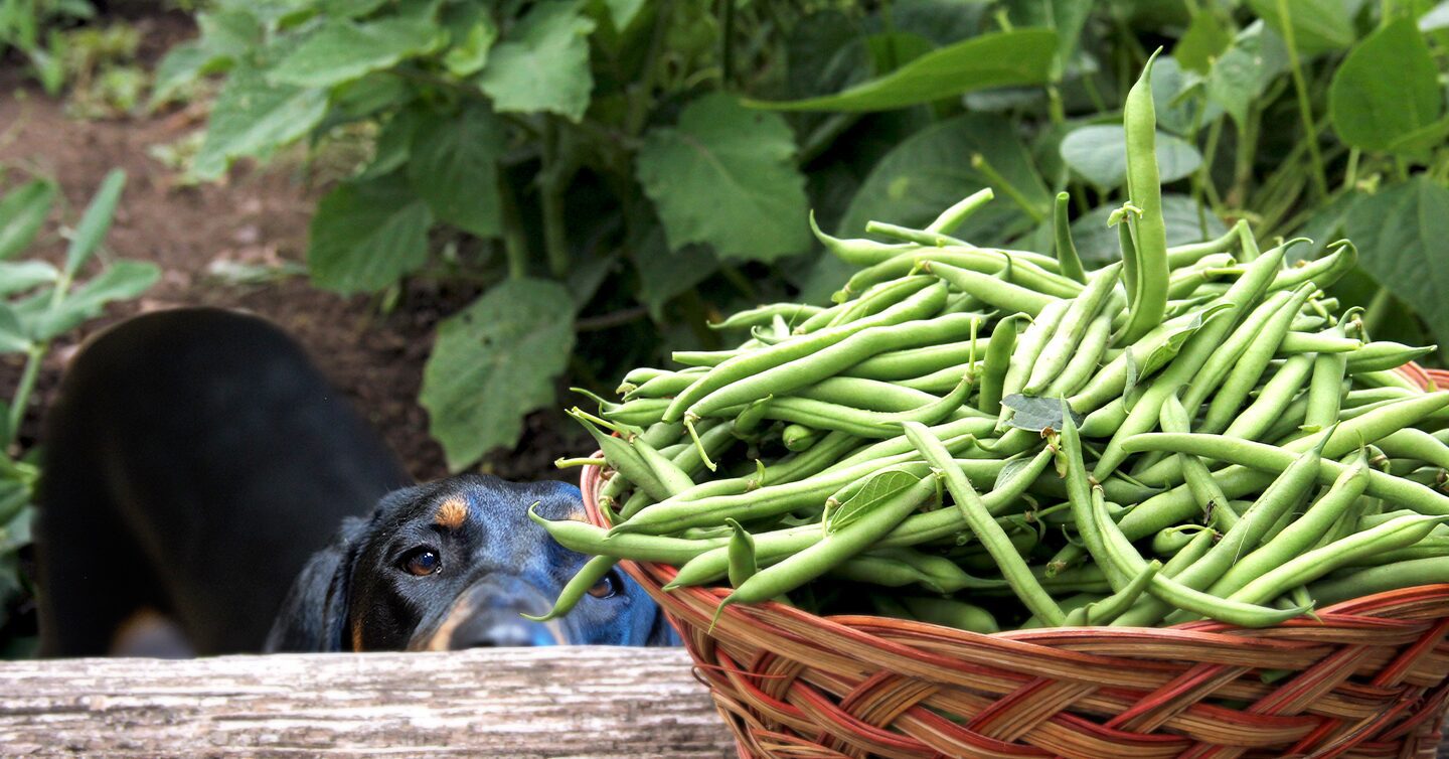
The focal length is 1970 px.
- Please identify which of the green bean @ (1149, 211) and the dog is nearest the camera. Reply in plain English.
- The green bean is nearer.
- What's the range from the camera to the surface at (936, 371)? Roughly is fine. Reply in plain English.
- Estimated at 814 millimetres.
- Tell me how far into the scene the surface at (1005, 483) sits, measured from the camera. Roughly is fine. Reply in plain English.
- The camera is 741 millimetres from the surface at (1005, 483).
